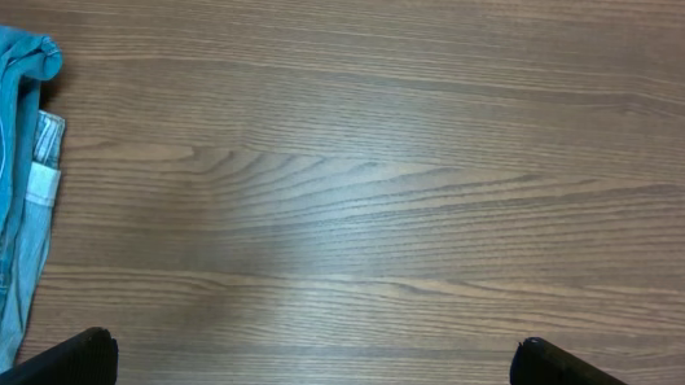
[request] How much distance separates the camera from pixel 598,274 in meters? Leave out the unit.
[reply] 0.484
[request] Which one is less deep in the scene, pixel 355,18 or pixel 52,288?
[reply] pixel 52,288
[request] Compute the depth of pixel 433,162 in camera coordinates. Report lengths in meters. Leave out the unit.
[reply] 0.456
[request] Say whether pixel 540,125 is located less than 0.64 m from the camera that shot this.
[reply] Yep.
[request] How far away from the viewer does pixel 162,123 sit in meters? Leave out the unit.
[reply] 0.407
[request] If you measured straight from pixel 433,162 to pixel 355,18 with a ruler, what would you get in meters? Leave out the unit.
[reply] 0.173
